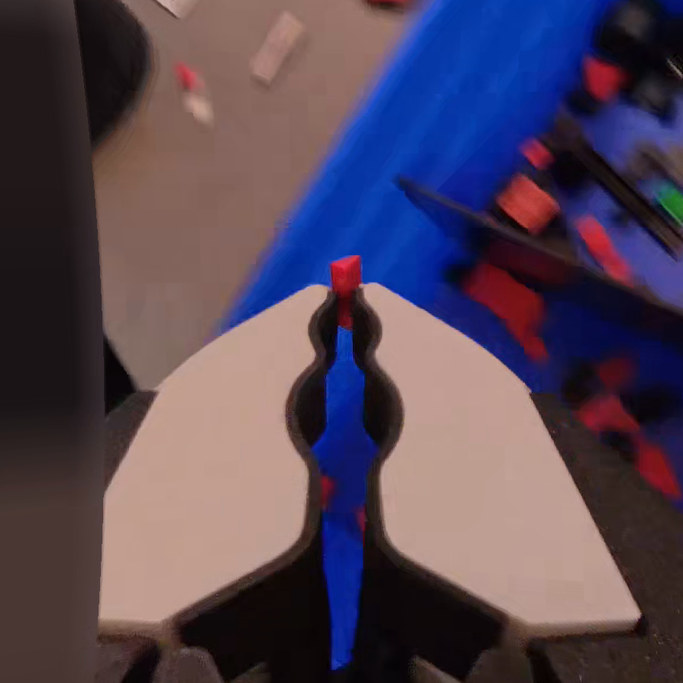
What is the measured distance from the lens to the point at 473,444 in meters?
0.085

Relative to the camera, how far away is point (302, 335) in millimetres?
107

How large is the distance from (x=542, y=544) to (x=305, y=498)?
0.029m

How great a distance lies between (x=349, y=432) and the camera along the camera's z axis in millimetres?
274

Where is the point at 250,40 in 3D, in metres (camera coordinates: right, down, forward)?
(-0.052, -0.174, 0.356)

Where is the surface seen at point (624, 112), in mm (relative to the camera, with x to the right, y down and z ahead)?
(121, -98, 259)

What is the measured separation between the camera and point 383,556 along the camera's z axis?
2.79 inches

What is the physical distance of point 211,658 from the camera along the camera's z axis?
6.7cm

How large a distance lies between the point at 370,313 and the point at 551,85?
7.66 inches

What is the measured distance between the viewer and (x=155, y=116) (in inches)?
14.63

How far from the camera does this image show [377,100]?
0.625 ft

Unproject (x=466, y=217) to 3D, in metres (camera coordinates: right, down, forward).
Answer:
(0.041, -0.041, 0.201)

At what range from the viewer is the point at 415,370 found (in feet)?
0.324

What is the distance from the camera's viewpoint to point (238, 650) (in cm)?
7.0
